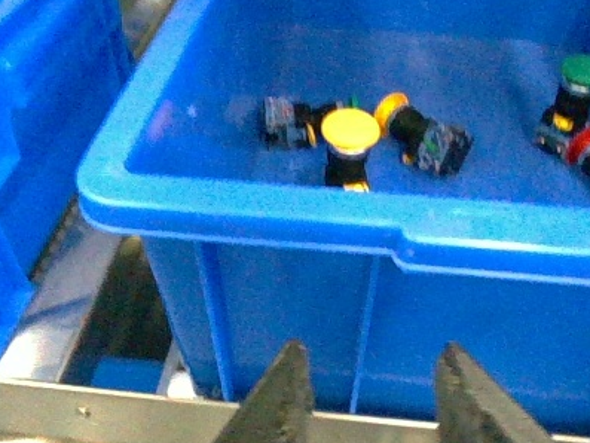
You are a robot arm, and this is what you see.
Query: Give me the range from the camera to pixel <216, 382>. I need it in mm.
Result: 320 mm
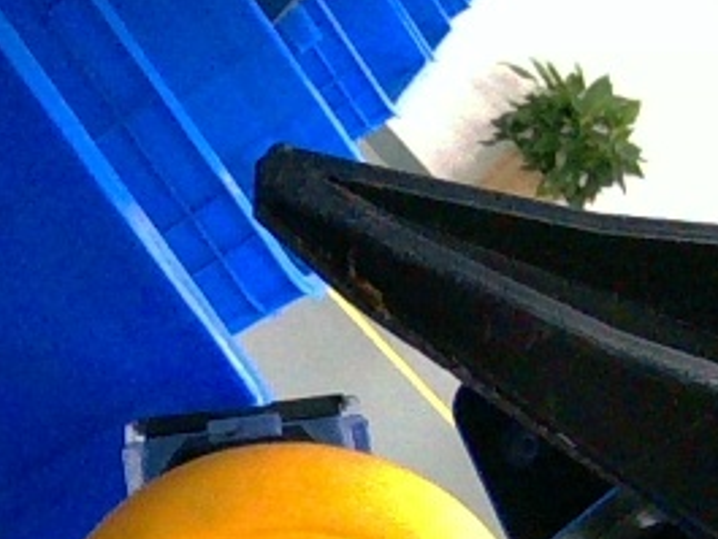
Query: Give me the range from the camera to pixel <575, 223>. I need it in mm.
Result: 135 mm
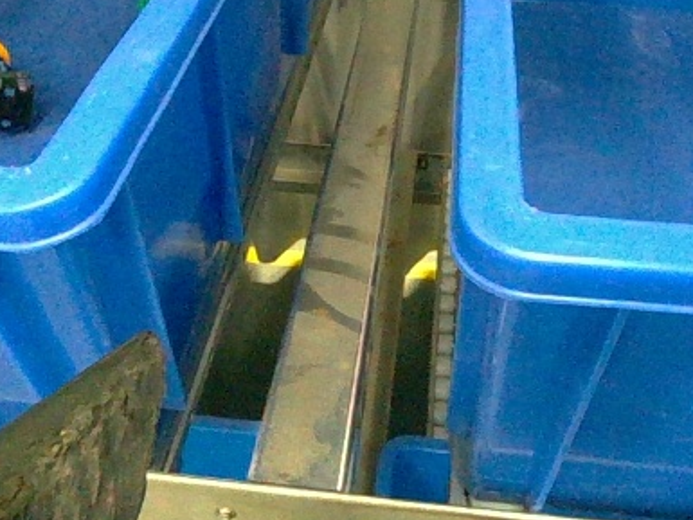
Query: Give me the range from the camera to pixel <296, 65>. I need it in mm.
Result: 490 mm
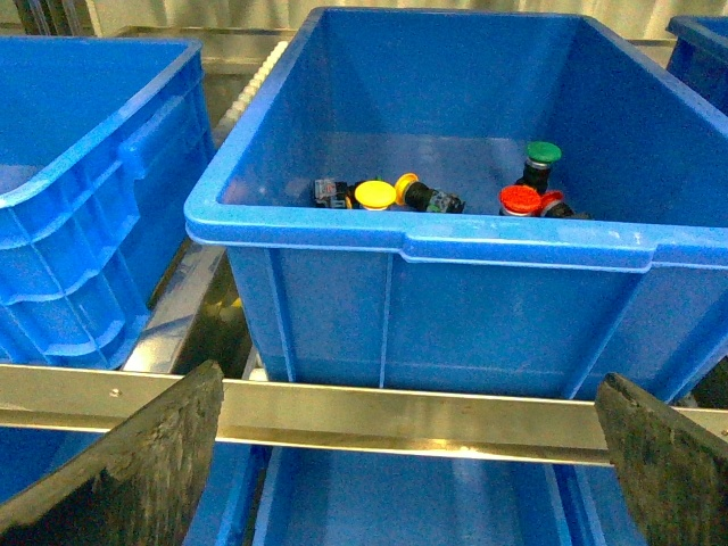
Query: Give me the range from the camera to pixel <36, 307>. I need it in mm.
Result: 307 mm
